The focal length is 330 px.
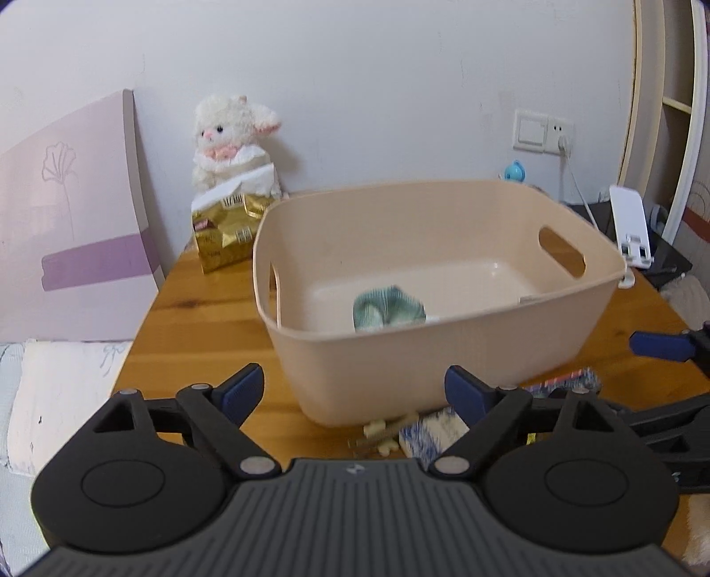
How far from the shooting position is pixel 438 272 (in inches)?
15.00

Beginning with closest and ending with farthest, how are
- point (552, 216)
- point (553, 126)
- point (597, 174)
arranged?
1. point (552, 216)
2. point (553, 126)
3. point (597, 174)

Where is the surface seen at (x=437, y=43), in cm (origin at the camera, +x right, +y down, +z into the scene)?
(15.0, -45.2, 47.3)

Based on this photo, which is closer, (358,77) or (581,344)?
(581,344)

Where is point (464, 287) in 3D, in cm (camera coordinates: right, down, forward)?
(12.3, -0.2, 36.3)

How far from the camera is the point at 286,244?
12.57 inches

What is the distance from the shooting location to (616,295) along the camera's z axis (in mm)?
344

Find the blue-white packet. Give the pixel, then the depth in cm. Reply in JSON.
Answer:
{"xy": [433, 433], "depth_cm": 20.9}

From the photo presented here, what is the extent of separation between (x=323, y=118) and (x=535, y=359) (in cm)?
52.8

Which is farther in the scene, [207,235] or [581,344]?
[207,235]

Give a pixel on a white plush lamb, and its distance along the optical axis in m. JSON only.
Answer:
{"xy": [231, 142], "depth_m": 0.455}

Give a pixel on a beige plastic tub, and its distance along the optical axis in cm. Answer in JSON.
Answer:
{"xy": [444, 355], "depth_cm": 18.6}

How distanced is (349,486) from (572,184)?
0.86 m

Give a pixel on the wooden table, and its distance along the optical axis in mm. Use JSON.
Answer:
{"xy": [191, 329], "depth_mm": 332}

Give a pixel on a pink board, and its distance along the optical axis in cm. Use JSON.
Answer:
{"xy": [76, 222], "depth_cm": 49.6}

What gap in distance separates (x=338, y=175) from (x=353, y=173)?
28mm

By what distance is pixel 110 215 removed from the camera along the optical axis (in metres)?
0.50

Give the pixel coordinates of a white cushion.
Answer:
(58, 400)

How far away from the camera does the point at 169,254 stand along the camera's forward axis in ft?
2.19

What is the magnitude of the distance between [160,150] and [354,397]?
0.61 meters

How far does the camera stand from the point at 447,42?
472mm

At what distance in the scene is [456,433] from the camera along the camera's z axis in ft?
0.68

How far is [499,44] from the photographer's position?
47.0 cm
